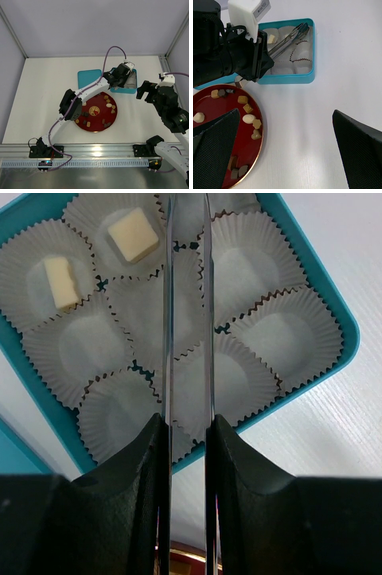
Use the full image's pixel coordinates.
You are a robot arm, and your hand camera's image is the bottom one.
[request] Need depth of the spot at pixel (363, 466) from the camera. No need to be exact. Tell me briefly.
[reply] Somewhere near 24 centimeters.
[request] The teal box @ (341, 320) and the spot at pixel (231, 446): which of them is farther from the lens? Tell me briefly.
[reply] The teal box @ (341, 320), by depth.
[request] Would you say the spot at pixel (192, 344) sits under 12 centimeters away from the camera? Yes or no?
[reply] No.
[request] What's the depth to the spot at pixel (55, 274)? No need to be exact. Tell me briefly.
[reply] 22 centimeters or so.
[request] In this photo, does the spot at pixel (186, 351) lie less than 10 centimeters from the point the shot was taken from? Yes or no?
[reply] No.
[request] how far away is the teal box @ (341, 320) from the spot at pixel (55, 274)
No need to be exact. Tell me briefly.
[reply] I'd say 19 centimeters.
